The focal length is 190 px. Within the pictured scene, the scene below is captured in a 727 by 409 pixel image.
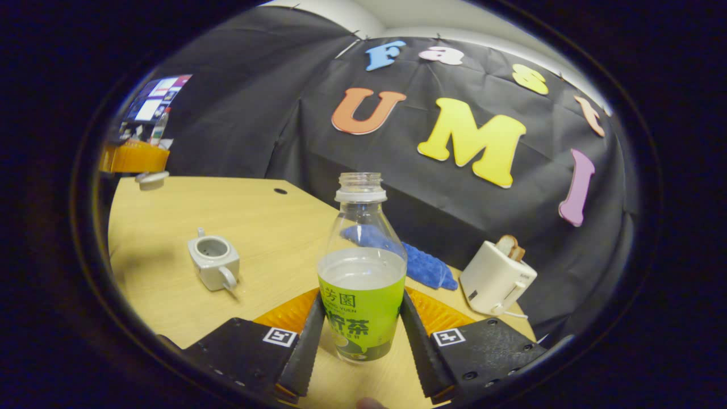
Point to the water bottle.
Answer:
[363, 283]

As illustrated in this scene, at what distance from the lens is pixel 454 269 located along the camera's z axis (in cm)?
53.9

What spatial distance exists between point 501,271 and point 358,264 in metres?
0.38

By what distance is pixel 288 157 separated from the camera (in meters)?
0.87

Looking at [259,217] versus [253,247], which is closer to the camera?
[253,247]

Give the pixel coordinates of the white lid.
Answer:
(153, 178)

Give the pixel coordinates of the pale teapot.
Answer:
[213, 261]

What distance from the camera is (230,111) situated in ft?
1.86

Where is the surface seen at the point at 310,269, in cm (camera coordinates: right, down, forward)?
(-10.4, 13.0, 31.7)

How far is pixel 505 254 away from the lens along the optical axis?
1.138 ft

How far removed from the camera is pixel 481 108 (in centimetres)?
48.7

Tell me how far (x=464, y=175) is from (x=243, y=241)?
64.7 cm

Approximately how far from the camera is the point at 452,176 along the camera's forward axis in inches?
21.32

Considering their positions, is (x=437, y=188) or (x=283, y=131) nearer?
(x=437, y=188)

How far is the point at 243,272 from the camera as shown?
22.8 centimetres

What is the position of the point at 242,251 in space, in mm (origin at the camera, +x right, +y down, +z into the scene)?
(-230, 91, 276)

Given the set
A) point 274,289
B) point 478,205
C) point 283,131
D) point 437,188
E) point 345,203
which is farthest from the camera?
point 283,131

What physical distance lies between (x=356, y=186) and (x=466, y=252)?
1.844 ft

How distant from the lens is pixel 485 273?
35.1cm

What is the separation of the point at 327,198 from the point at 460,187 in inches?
20.38
